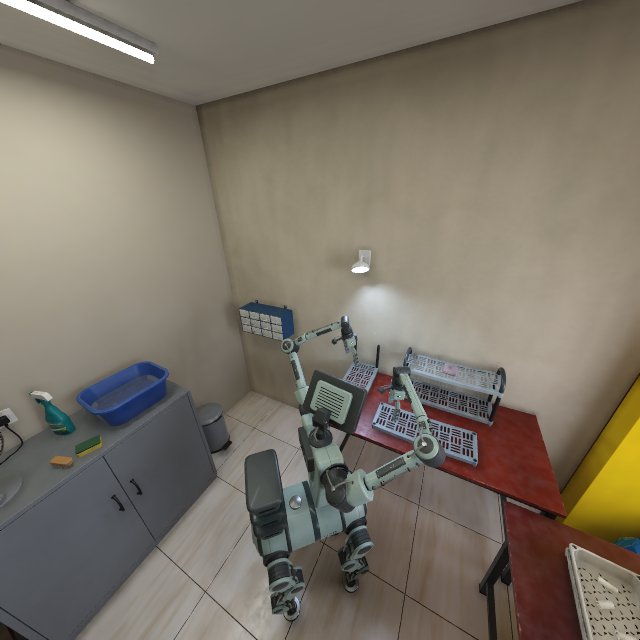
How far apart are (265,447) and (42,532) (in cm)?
137.9

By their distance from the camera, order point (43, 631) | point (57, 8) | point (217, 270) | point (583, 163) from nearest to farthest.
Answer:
point (57, 8)
point (583, 163)
point (43, 631)
point (217, 270)

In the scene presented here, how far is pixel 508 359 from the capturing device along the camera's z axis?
1494 millimetres

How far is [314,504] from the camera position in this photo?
1.198 m

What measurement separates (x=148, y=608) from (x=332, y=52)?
9.864 feet

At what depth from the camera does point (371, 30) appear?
1.026 meters

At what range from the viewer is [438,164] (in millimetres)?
1277

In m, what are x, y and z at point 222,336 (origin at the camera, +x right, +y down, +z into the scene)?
(-0.926, 0.157, 2.386)

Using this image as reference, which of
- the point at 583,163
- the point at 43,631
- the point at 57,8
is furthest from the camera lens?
the point at 43,631

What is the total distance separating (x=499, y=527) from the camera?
5.449ft

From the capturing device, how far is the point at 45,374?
1.335m

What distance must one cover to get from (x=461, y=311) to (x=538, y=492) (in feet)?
3.040

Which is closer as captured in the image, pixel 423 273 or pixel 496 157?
pixel 496 157

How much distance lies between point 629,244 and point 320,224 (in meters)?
1.502

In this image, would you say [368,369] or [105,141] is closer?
[105,141]

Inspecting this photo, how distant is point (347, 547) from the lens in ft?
3.883

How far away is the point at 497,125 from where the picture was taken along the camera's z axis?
1124 millimetres

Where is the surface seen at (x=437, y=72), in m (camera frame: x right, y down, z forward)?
(0.535, -1.127, 1.145)

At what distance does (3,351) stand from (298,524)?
1.605m

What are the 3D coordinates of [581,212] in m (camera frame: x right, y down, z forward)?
(1.157, -0.476, 1.112)

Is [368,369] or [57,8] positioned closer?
[57,8]

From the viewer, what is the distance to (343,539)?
5.338 feet

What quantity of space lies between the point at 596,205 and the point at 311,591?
239.7 cm
